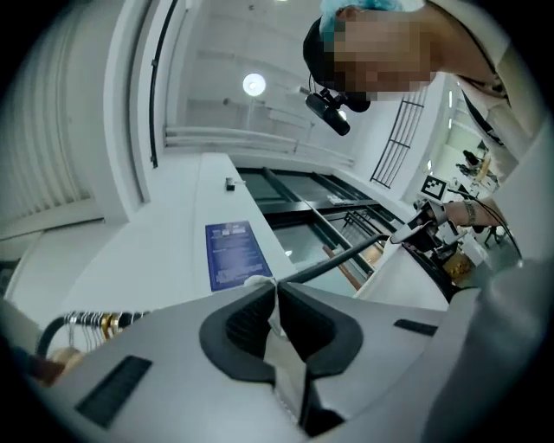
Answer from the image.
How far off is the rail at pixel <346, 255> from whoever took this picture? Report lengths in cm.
29.5 cm
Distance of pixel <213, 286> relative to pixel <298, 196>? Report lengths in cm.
184.1 cm
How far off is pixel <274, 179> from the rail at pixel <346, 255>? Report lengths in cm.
260.8 cm
